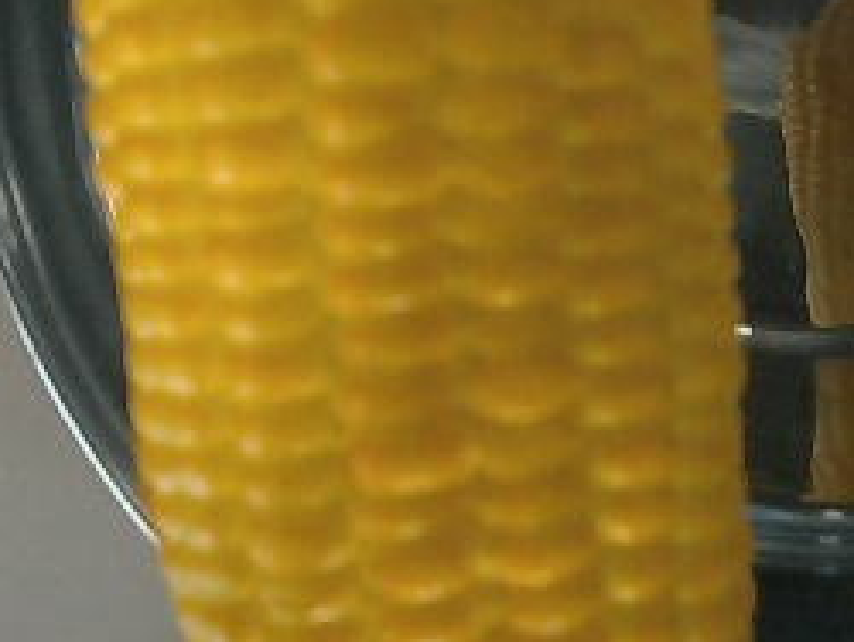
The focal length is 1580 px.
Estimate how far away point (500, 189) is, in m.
0.104
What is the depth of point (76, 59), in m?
0.254
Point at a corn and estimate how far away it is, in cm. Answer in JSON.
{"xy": [401, 46], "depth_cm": 10.2}
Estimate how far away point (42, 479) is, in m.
0.417
